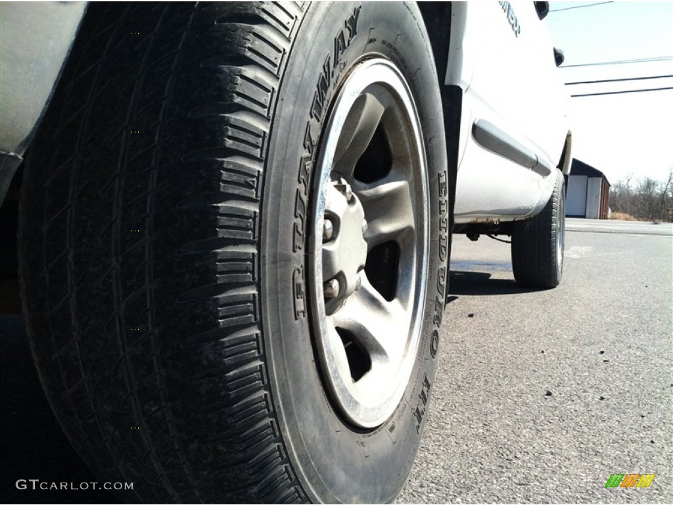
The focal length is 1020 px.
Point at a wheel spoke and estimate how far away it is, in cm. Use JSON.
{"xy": [373, 323], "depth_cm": 125.7}
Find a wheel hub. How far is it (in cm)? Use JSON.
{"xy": [370, 244], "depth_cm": 128.6}
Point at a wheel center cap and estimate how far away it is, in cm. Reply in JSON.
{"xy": [342, 244], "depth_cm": 113.1}
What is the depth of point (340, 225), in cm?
112.2
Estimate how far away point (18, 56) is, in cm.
81.9
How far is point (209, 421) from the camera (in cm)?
89.4
